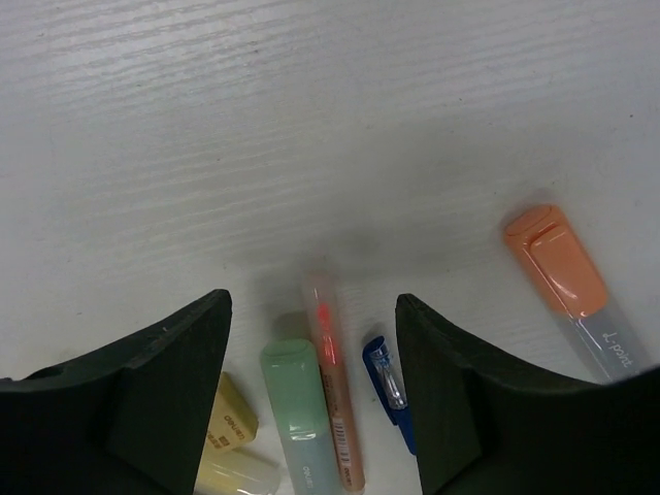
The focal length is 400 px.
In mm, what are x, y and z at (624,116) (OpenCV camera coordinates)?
(109, -50, 145)

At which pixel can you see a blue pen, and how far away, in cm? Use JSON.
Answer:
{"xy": [386, 384], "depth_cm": 17.8}

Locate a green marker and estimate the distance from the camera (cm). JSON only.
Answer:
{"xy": [294, 413], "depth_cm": 17.2}

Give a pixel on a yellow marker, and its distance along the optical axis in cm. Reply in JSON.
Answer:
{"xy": [229, 425], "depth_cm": 17.9}

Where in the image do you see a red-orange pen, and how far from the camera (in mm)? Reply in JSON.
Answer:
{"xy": [333, 371], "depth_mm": 173}

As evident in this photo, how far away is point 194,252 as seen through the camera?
0.533ft

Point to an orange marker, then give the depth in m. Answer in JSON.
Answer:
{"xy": [562, 270], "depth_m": 0.150}

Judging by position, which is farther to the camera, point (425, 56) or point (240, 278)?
point (240, 278)

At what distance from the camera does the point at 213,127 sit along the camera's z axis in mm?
146

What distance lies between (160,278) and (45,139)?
6.6 cm

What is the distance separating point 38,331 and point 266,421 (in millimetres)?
109

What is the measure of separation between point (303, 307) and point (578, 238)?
0.358 ft

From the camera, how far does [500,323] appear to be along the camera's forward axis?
17.4 cm

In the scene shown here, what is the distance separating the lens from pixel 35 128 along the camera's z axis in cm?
14.6

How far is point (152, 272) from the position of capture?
6.52 inches

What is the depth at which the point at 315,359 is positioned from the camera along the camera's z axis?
16.7 centimetres

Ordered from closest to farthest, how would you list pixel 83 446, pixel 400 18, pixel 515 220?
pixel 83 446, pixel 400 18, pixel 515 220

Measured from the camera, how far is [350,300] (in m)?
0.170

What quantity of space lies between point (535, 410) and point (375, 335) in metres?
0.126

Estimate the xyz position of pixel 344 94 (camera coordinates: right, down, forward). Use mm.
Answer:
(7, -56, 142)

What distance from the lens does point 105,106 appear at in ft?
0.471

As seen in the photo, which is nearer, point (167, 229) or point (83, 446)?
point (83, 446)
